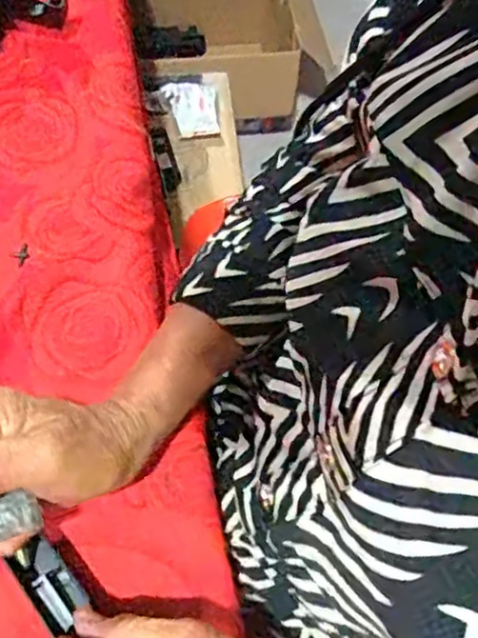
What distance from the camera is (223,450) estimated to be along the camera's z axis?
434 millimetres

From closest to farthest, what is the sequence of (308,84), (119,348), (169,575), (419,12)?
(419,12) < (169,575) < (119,348) < (308,84)

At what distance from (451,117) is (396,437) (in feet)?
0.38

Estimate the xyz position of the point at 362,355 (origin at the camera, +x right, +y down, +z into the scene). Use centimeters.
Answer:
(4.6, 1.3, 26.4)

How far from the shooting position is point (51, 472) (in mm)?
280

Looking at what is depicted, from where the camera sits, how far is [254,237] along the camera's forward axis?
0.38 meters

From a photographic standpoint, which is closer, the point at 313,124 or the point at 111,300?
the point at 313,124

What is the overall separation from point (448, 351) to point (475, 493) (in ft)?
0.14

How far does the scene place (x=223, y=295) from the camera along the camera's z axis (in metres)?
0.37

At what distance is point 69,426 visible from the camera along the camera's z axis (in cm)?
29.1

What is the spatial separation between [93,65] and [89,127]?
0.07 meters

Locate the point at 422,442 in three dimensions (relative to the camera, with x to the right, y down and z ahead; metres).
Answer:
(0.059, 0.040, 0.231)

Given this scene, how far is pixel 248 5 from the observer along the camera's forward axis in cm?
132.9

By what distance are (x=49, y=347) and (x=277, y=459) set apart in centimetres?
16.2

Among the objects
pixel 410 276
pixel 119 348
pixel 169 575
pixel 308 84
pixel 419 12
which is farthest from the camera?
pixel 308 84

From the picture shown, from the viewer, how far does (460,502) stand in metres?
0.22

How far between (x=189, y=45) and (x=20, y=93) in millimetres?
831

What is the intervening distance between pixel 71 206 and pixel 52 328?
10.6 centimetres

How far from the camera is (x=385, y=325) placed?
255mm

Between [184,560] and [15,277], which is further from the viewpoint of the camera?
[15,277]

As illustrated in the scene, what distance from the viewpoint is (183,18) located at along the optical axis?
1.23 metres

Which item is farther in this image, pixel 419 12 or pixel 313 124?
pixel 313 124

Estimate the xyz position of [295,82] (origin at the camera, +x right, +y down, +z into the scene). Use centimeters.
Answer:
(9.4, -41.2, 111.6)
